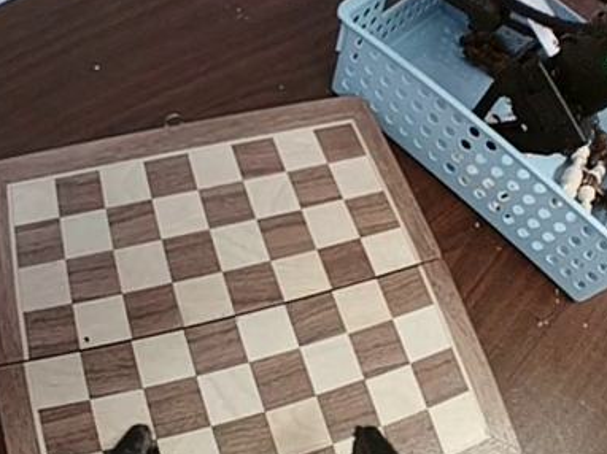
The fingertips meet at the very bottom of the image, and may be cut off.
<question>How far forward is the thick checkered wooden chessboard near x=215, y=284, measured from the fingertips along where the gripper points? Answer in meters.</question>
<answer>The fingertips would come level with the thick checkered wooden chessboard near x=215, y=284 after a forward move of 0.20 m.</answer>
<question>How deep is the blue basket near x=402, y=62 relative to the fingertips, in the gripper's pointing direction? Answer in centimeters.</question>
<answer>Only counting the approach direction, the blue basket near x=402, y=62 is forward of the fingertip plane by 29 cm.</answer>
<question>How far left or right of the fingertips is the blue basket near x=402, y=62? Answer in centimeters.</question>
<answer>The lateral shift required before the jaws line up with the blue basket near x=402, y=62 is 10 cm right.</answer>
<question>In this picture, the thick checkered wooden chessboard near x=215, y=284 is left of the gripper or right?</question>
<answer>From the hand's current position, the thick checkered wooden chessboard near x=215, y=284 is to the left.</answer>
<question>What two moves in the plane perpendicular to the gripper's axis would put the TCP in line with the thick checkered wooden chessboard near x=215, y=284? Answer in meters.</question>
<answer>In the tool frame, pointing the fingers straight at the thick checkered wooden chessboard near x=215, y=284 calls for a shift of 0.02 m left and 0.10 m down.</answer>
